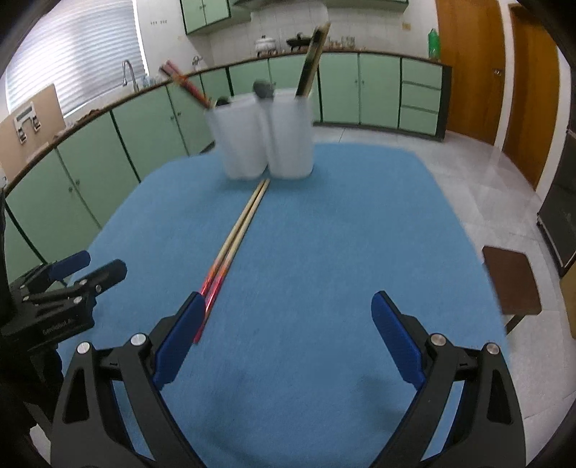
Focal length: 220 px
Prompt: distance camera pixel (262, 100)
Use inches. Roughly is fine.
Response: About 9 in

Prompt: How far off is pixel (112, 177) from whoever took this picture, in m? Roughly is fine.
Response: About 1.02 m

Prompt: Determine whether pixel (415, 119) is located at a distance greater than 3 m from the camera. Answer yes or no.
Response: No

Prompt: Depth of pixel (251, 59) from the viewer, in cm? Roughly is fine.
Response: About 160 cm

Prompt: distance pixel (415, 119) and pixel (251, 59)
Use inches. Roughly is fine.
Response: About 64 in

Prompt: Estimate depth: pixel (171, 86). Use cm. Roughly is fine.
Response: About 119 cm

